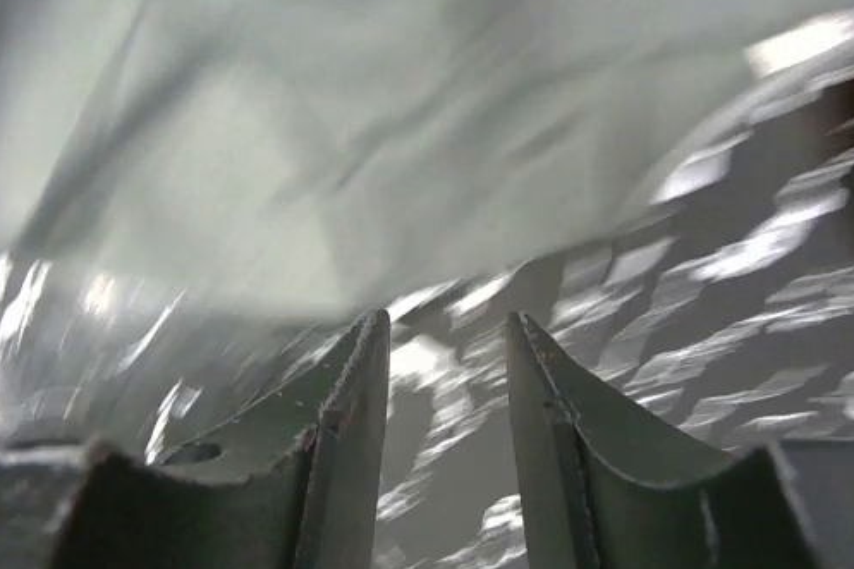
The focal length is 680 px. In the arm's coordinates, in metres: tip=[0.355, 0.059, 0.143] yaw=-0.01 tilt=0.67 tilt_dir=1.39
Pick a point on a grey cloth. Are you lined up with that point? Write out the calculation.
Grey cloth: at (311, 67)
Going straight down, the gripper lands at: (408, 222)
Error right in the picture ≈ -0.035 m
Error up in the picture ≈ 0.060 m
Picture right, in the arm's axes = (cos(yaw), sin(yaw)) = (cos(-0.01), sin(-0.01)) = (1.000, -0.010)
Picture up, in the arm's axes = (-sin(yaw), cos(yaw)) = (0.010, 1.000)
Move = error right · picture right + error up · picture up = -0.035 · (1.000, -0.010) + 0.060 · (0.010, 1.000) = (-0.034, 0.060) m
Target = tip + move = (0.355, 0.059) + (-0.034, 0.060) = (0.321, 0.119) m
Distance to move = √((-0.034)² + 0.060²) = 0.069 m
Lined up (within 0.02 m)? 0.069 ≥ 0.02, so no
